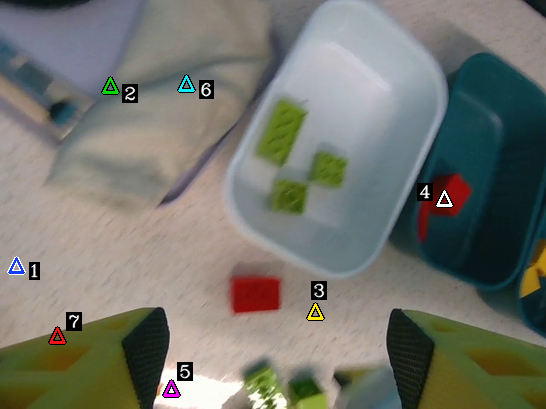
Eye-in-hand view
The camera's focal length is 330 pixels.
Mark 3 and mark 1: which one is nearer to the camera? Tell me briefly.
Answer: That's mark 1.
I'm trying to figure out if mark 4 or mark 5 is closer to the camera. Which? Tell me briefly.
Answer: Mark 5 is in front.
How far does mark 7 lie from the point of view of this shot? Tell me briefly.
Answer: The camera is 2.8 in from mark 7.
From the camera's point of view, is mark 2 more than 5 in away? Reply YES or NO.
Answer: YES
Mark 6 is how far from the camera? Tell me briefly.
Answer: Somewhere near 10.8 in.
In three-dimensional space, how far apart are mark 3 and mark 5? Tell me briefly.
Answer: Approximately 6.4 in.
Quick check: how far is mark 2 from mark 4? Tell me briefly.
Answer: Around 14.2 in.
